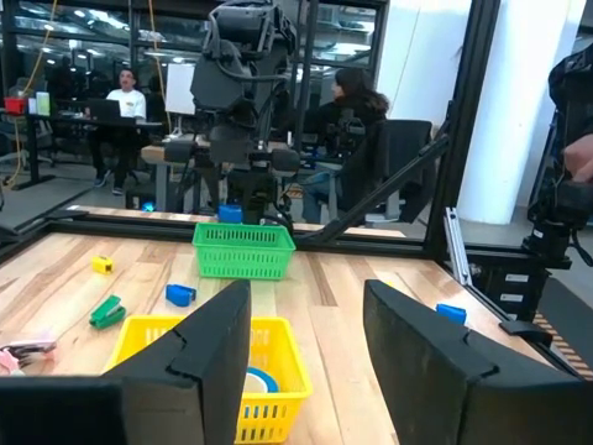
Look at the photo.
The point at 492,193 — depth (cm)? about 372.7 centimeters
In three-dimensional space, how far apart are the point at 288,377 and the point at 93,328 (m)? about 0.240 meters
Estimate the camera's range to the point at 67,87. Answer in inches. about 163.3 inches
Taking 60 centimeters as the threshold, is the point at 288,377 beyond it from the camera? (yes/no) no
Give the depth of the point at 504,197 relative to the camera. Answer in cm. about 374.4 centimeters
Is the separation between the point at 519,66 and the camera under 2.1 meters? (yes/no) no
